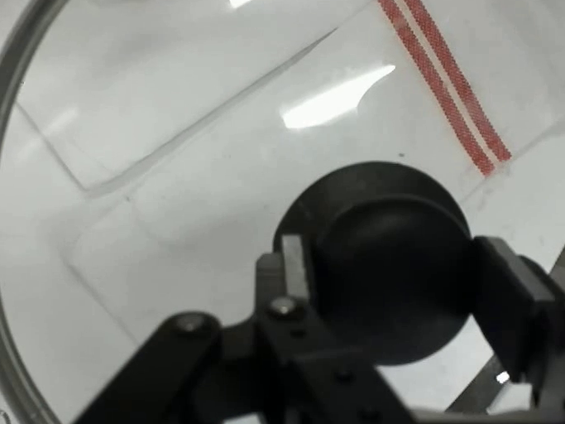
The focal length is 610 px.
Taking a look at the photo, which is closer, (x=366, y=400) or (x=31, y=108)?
(x=366, y=400)

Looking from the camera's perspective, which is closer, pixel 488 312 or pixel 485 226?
pixel 488 312

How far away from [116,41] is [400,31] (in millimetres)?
175

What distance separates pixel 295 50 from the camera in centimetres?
37.2

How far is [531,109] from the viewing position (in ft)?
1.36

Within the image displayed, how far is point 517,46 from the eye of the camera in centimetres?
40.3

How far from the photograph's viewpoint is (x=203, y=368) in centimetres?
10.8

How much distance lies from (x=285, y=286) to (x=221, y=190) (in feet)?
0.79

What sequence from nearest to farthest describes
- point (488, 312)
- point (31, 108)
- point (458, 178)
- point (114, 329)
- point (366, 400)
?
point (366, 400) → point (488, 312) → point (31, 108) → point (114, 329) → point (458, 178)

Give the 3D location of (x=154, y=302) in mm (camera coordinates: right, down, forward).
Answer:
(-80, 57, 379)

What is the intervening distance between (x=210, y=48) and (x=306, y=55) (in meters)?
0.06

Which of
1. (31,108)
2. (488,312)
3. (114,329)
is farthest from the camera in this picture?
(114,329)

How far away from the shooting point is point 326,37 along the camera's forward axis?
1.228ft

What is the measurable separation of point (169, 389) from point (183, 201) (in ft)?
0.91

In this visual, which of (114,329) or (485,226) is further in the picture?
(485,226)

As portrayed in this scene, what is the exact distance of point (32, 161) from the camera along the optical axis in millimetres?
348

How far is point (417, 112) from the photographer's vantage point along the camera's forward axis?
397mm

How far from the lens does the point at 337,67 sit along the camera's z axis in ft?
1.25

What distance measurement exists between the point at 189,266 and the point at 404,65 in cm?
18.7

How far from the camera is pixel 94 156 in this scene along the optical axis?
356 mm

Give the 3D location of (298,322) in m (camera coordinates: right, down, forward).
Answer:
(0.003, 0.022, 0.121)

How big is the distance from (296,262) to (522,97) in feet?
1.05

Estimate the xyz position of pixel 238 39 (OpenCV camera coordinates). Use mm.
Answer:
(-26, -103, 363)
